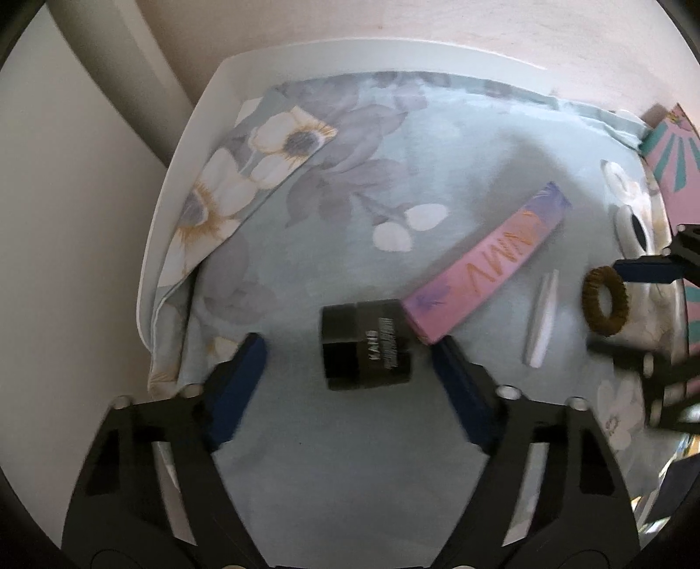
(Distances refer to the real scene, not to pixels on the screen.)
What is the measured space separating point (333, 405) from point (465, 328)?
7.8cm

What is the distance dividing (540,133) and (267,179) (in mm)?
233

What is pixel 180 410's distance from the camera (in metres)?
0.07

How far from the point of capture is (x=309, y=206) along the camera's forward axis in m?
0.15

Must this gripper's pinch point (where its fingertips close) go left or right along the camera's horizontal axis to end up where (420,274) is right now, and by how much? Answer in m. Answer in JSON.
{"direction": "right", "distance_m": 0.036}

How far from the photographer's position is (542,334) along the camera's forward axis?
12.2 cm

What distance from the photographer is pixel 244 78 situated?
0.18 m

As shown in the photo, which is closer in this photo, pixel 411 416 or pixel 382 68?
pixel 411 416

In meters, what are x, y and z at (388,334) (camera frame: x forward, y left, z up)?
(0.111, -0.015, -0.022)

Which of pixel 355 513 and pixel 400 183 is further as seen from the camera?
pixel 400 183

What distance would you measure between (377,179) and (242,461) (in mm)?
183

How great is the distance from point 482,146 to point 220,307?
0.678 feet

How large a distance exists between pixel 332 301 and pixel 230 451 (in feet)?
0.34

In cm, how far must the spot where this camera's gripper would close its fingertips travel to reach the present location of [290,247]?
6.6

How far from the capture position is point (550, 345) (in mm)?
123

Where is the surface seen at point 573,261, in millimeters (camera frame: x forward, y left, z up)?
(136, -151, 14)

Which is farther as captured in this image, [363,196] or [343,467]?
[363,196]

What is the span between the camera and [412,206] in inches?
5.90

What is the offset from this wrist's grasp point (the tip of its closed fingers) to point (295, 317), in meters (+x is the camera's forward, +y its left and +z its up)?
(0.005, 0.029, 0.017)

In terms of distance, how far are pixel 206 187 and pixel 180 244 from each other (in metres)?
0.05

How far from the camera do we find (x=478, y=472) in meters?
0.11

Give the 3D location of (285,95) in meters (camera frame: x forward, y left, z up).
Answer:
(0.187, 0.058, 0.164)

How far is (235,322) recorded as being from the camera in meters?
0.14

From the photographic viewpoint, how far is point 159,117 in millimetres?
168

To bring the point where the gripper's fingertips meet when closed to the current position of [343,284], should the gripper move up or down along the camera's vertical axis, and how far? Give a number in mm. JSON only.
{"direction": "up", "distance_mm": 34}
